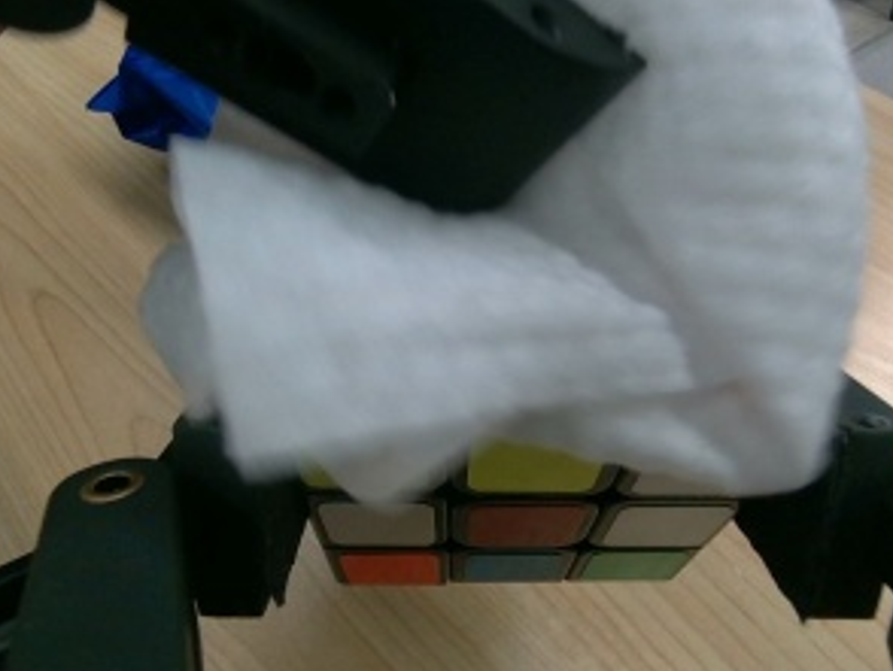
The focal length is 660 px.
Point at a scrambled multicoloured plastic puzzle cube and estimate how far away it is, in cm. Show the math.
Position in the image: (542, 517)
Opposite edges: (311, 516), (734, 507)
Size in pixels = √((734 − 311)² + (516 − 507)²) = 423 px
Actual size ≈ 6.4 cm
Depth = focal length × actual size / size in pixels = 660 × 6.4 / 423 = 10.0 cm
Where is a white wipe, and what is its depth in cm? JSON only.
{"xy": [612, 323], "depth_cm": 6.6}
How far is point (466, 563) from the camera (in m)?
0.111
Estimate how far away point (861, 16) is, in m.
2.669
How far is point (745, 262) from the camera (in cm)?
5.4
